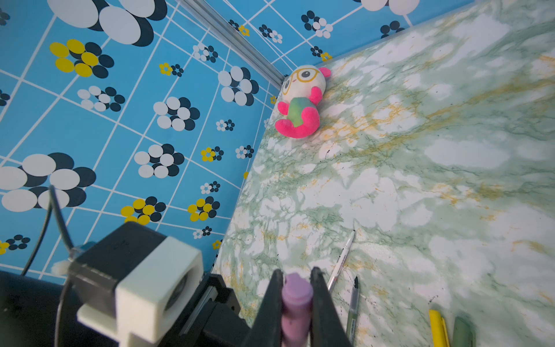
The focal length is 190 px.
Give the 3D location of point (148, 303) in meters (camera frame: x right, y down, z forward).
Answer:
(-0.060, 0.053, 0.080)

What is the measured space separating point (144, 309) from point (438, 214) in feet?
1.001

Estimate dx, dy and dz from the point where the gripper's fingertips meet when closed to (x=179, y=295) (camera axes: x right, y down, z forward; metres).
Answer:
(-0.060, 0.013, 0.008)

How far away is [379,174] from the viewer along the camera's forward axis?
0.329m

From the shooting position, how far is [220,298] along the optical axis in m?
0.084

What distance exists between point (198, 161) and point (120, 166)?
0.191m

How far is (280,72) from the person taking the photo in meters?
0.746

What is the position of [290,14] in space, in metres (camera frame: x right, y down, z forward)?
(-0.009, -0.377, 0.502)

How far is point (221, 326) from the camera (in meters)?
0.135

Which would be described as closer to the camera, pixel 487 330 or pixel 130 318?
pixel 130 318

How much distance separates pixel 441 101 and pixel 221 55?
0.632 m

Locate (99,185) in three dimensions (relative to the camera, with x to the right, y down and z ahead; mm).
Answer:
(-495, 40, 490)

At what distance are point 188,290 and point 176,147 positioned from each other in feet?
1.904

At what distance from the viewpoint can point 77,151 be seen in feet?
1.503

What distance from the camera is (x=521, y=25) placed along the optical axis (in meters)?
0.259

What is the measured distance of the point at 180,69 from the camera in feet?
1.872

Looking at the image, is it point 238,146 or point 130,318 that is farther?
point 238,146

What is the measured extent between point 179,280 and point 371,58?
19.72 inches

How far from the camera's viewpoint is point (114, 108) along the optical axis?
19.31 inches

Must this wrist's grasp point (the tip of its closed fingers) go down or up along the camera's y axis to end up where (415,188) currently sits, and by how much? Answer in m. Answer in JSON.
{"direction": "up", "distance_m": 0.023}

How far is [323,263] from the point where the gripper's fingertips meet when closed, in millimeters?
280

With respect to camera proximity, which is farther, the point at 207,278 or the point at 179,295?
the point at 207,278

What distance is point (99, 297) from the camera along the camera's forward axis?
0.283 ft

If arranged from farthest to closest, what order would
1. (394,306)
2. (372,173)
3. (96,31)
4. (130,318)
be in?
(96,31) > (372,173) > (394,306) > (130,318)

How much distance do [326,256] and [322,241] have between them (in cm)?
2.7

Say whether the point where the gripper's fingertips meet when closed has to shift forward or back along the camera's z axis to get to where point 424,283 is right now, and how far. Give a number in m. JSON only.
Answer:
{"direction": "forward", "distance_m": 0.145}

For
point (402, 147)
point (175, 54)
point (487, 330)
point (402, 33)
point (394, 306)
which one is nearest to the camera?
point (487, 330)
